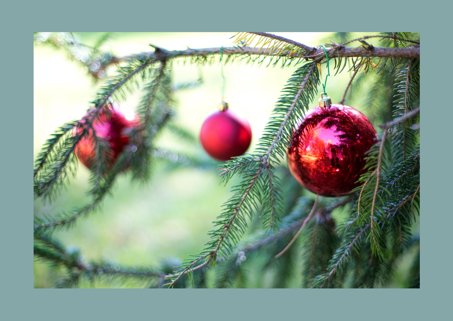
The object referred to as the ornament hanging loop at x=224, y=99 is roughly six centimetres long.
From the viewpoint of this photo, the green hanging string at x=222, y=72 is forty-two centimetres away.
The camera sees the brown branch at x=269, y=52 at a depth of thirty-four centimetres.
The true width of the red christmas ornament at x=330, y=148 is seven centimetres.
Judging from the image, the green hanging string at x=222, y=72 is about five centimetres long.
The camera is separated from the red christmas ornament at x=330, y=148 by thirty-two centimetres.
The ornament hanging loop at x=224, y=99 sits forty-four centimetres from the camera.
